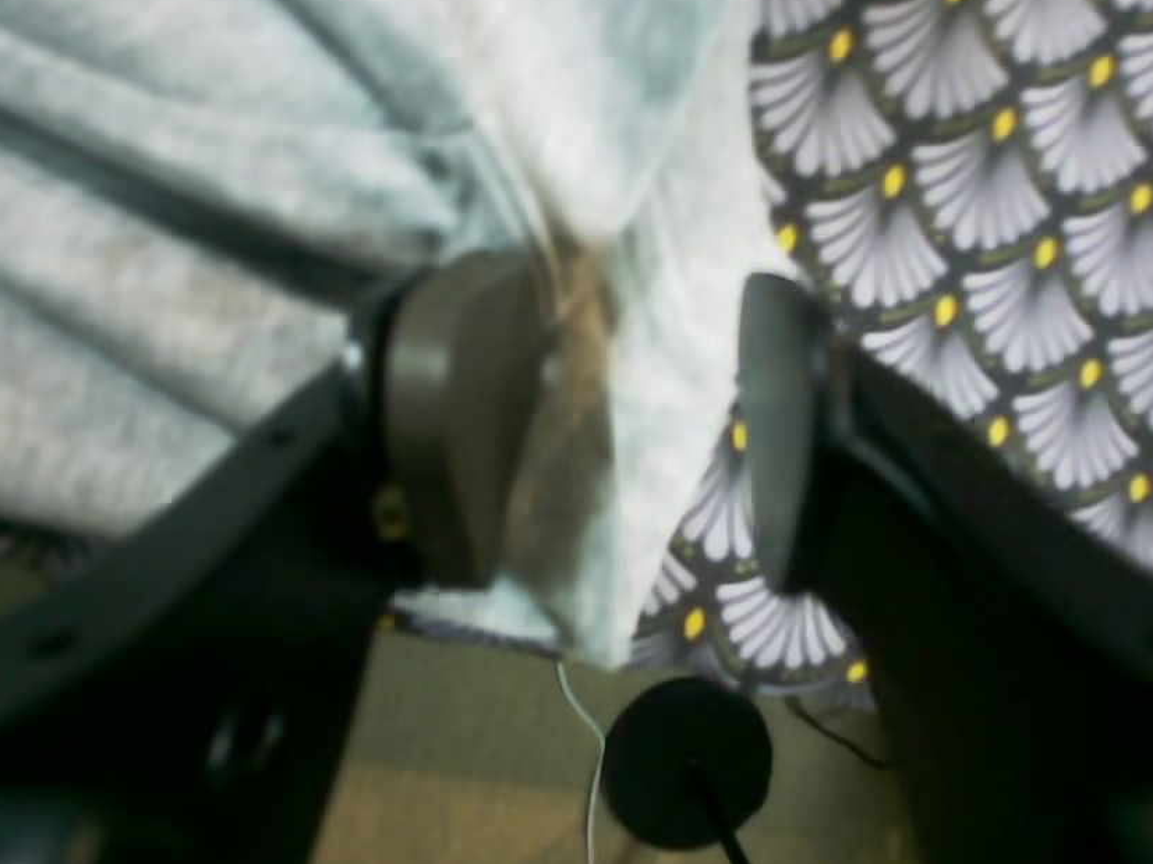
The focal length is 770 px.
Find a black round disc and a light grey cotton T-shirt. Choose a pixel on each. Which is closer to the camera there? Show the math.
Black round disc: at (689, 730), depth ≈ 86.7 cm
Light grey cotton T-shirt: at (378, 75), depth ≈ 11.8 cm
Comparison: 11.8 < 86.7
Closer: light grey cotton T-shirt
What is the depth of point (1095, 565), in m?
0.062
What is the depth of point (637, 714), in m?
0.855
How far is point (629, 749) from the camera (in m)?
0.858
